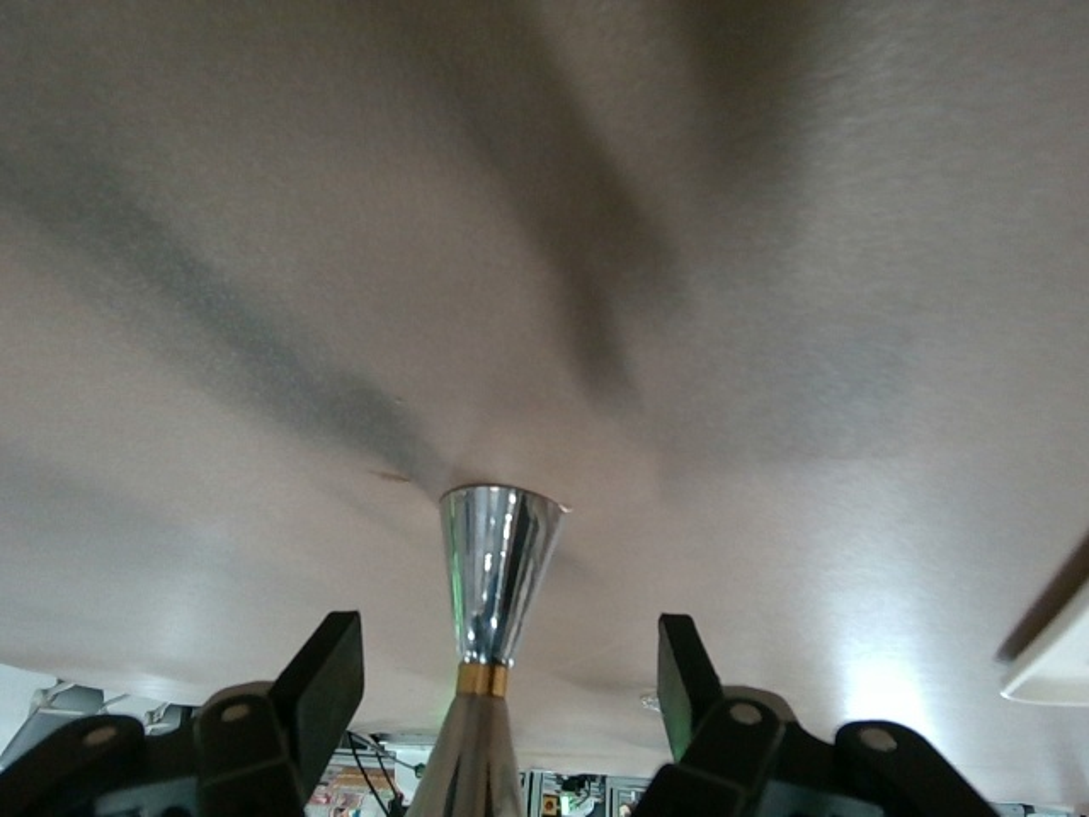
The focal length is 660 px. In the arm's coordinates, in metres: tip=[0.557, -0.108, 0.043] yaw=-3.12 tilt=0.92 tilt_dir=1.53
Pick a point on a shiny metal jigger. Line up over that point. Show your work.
Shiny metal jigger: pixel (496, 554)
Going straight down, the gripper lands at: (525, 473)
Error right in the picture: about -0.008 m
Error up in the picture: about -0.019 m
Picture right, in the arm's axes = (cos(yaw), sin(yaw)) = (cos(-3.12), sin(-3.12)) = (-1.000, -0.022)
Picture up, in the arm's axes = (-sin(yaw), cos(yaw)) = (0.022, -1.000)
Move = error right * picture right + error up * picture up = -0.008 * (-1.000, -0.022) + (-0.019) * (0.022, -1.000) = (0.008, 0.019) m
Goal = tip + move = (0.557, -0.108) + (0.008, 0.019) = (0.565, -0.089) m
Distance to move = sqrt(0.008^2 + 0.019^2) = 0.021 m
Lined up already (within 0.02 m)? 0.021 >= 0.02, so no
